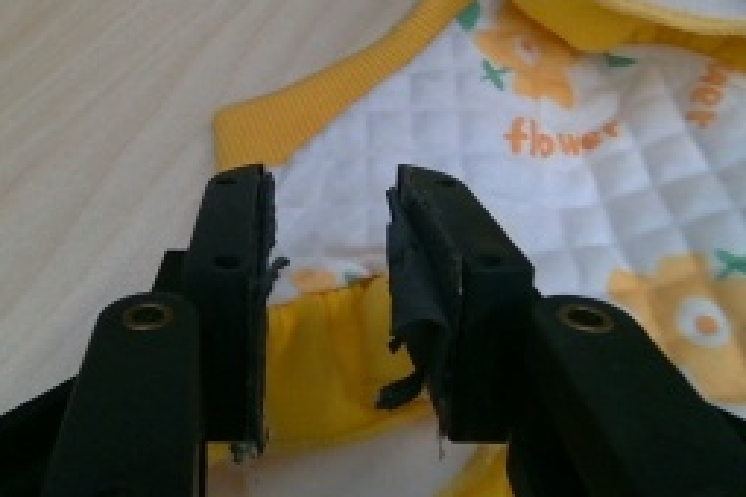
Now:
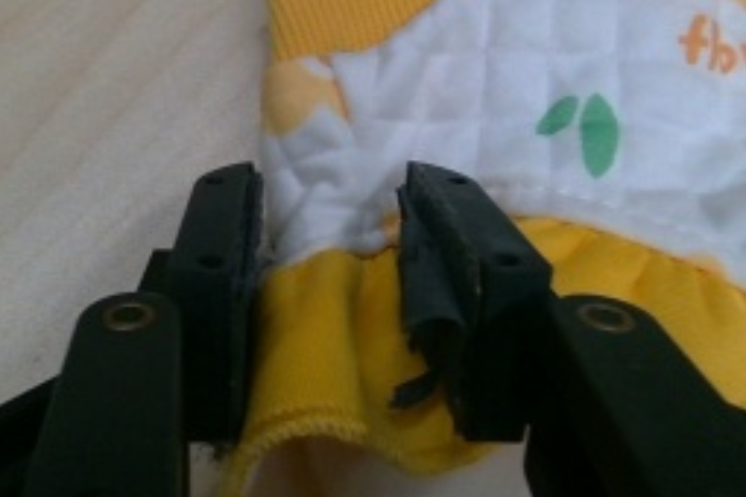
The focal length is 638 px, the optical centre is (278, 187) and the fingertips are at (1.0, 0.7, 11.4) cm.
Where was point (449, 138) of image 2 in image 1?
[345, 218]
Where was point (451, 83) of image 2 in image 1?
[343, 179]
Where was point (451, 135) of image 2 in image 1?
[347, 216]
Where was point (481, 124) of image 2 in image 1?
[367, 207]
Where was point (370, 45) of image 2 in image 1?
[281, 161]
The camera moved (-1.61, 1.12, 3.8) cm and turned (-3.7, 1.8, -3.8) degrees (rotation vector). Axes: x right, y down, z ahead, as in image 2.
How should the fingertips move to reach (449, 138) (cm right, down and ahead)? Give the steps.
Match in image 1: (345, 218)
Lens distortion: small
Corrected for the turn = (345, 218) rotated by (3.7, -1.8, 3.8) degrees = (324, 180)
Disparity in x = 324 − 449 = -125 px
Pixels from centre = 324 − 278 = 46 px
Depth = (focal length × move right − pixels from centre × move ahead) / disparity = (638 × (-1.61) − 46 × 3.8) / (-125) = (-1027.18 − 174.8) / (-125) = -1201.98 / (-125) = 9.6 cm
Right of the camera = (x − centre x) × depth / focal length = (449 − 278) × 9.6 / 638 = 2.6 cm
Down from the camera = (y − centre y) × depth / focal length = (138 − 187) × 9.6 / 638 = -0.7 cm
From the fingertips = (right, down, depth) − fingertips = (2.6, -0.7, 9.6) − (1.0, 0.7, 11.4) = (1.6, -1.4, -1.8) cm
If I closed now, would that point be between the fingertips? no
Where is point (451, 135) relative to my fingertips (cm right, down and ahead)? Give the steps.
Match in image 1: (347, 216)
Lens distortion: small
Corrected for the turn = (347, 216) rotated by (3.7, -1.8, 3.8) degrees = (326, 179)
Disparity in x = 326 − 451 = -125 px
Pixels from centre = 326 − 278 = 48 px
Depth = (focal length × move right − pixels from centre × move ahead) / disparity = (638 × (-1.61) − 48 × 3.8) / (-125) = (-1027.18 − 182.4) / (-125) = -1209.58 / (-125) = 9.7 cm
Right of the camera = (x − centre x) × depth / focal length = (451 − 278) × 9.7 / 638 = 2.6 cm
Down from the camera = (y − centre y) × depth / focal length = (135 − 187) × 9.7 / 638 = -0.8 cm
From the fingertips = (right, down, depth) − fingertips = (2.6, -0.8, 9.7) − (1.0, 0.7, 11.4) = (1.6, -1.5, -1.7) cm
If I closed now, would that point be between the fingertips? no
